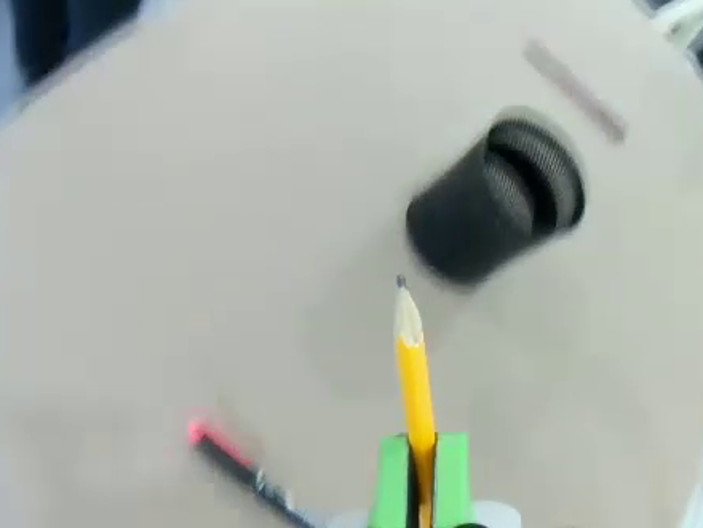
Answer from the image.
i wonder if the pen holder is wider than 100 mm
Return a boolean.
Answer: false
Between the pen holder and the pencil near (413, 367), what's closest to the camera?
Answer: the pencil
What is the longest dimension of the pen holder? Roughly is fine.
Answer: 122 mm
